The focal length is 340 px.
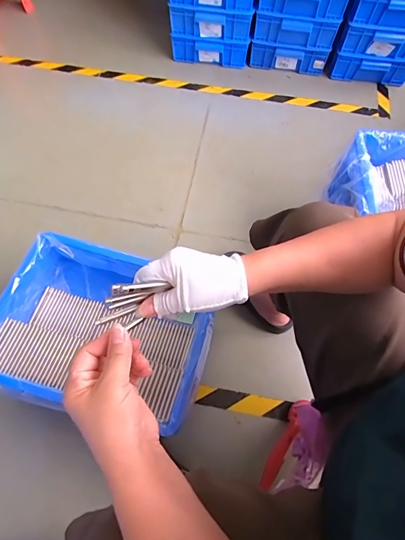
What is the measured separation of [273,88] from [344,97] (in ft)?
0.970

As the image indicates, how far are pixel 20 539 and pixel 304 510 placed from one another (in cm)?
60.9

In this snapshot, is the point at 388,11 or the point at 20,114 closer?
the point at 388,11

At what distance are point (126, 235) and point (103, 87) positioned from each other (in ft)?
2.048

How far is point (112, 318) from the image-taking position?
13.74 inches

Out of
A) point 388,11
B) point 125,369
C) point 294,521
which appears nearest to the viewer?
point 125,369

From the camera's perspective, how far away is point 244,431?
2.543 ft

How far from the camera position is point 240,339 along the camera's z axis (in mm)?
867

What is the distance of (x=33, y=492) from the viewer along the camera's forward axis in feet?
2.436

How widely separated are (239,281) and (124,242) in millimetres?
731

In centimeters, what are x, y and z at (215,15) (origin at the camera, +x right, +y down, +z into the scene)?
(4.6, -86.1, 106.6)

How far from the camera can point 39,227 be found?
993mm

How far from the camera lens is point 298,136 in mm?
1165

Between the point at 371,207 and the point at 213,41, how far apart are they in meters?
0.909

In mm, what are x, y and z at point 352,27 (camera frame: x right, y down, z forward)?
(506, -817, 1054)

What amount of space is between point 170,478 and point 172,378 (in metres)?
0.362

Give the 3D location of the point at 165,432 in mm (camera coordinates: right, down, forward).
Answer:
(-61, 273, 601)

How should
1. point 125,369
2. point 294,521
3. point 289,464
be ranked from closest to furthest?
point 125,369
point 294,521
point 289,464

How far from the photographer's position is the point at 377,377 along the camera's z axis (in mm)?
435

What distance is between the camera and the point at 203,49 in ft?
3.895

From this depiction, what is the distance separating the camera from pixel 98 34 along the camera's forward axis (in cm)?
127.2

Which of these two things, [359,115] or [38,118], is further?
[38,118]

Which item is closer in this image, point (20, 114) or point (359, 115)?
point (359, 115)
